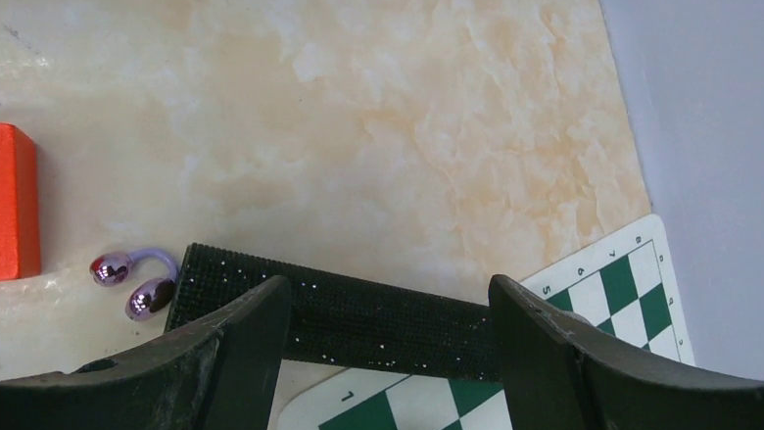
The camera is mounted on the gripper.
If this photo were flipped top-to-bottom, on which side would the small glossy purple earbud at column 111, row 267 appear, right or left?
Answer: left
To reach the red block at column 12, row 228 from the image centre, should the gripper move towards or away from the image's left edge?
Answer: towards
